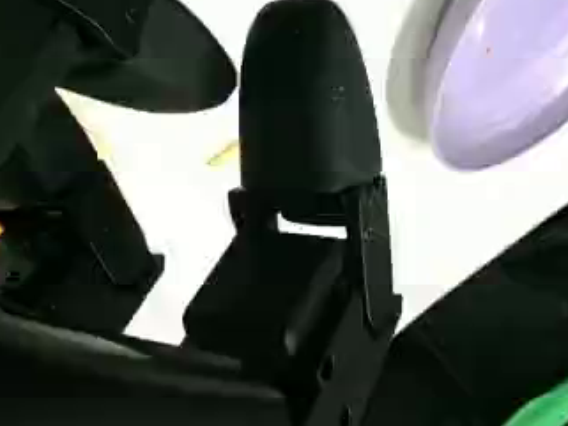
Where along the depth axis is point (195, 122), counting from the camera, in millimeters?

About 272 millimeters.

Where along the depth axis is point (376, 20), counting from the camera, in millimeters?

About 295 millimeters.

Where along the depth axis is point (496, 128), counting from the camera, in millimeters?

About 408 millimeters.

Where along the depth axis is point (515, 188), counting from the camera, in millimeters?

About 529 millimeters.

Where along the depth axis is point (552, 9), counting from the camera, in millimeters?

About 372 millimeters.

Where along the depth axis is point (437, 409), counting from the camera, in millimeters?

About 912 millimeters.

